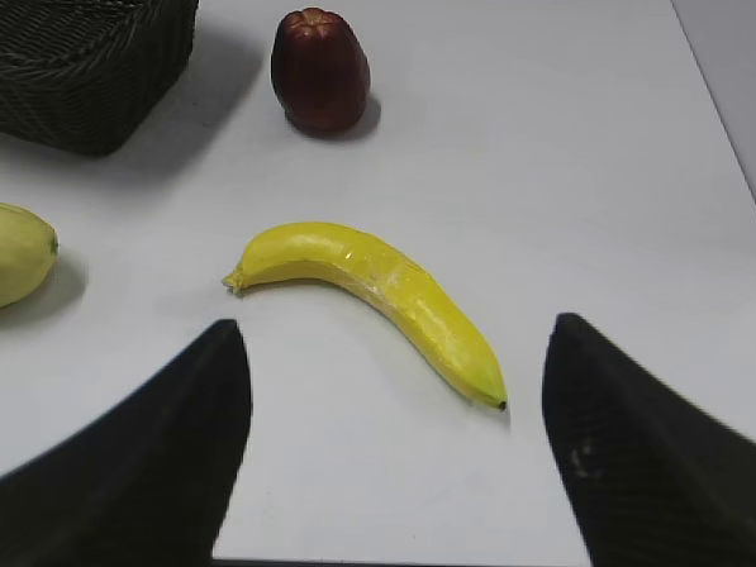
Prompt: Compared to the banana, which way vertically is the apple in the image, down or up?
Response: up

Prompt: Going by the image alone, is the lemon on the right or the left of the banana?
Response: left

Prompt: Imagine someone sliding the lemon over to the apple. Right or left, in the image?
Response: right

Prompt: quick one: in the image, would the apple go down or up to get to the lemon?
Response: down

